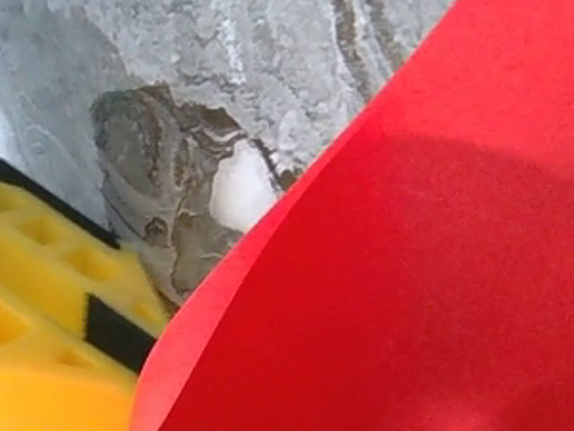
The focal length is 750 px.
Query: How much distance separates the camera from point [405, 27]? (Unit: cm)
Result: It's 9.0cm away.
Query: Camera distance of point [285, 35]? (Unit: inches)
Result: The camera is 4.2in from point [285, 35].
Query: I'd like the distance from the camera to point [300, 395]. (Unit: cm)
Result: It's about 9.3cm away.
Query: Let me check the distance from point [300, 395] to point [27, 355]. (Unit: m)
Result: That's roughly 0.044m.
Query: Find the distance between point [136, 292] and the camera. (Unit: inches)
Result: 5.6in from the camera.
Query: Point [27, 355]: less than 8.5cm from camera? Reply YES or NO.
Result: NO
